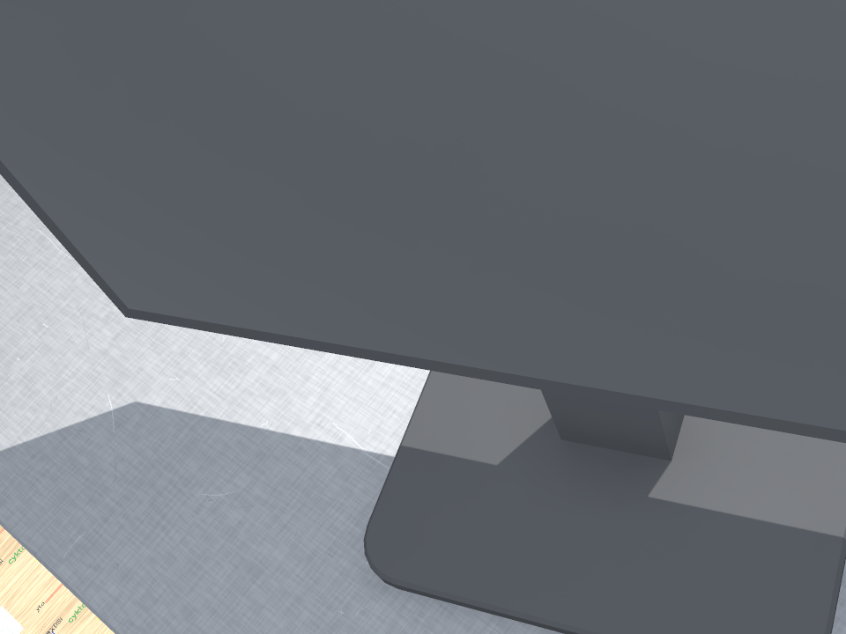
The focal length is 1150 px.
How far away from the viewer does the spot at <322, 77> sit?

About 372 mm.

Identify whichever of the spot at <470, 442> and the spot at <766, 592> lies farther from the camera.

The spot at <470, 442>.

How far is the spot at <191, 417> beyond the spot at <443, 328> as seen from the camera?

About 164 mm.

distance camera the spot at <434, 510>

About 563 mm.

depth of the spot at <745, 136>

About 326 mm.

